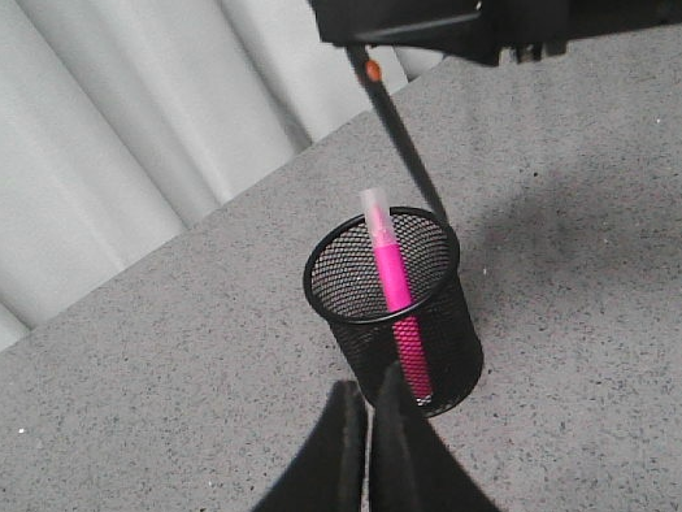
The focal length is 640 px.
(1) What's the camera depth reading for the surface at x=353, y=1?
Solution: The camera is 9 in from the surface at x=353, y=1.
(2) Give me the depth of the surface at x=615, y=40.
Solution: Depth: 24 in.
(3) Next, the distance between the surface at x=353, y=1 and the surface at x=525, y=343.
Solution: Approximately 10 in.
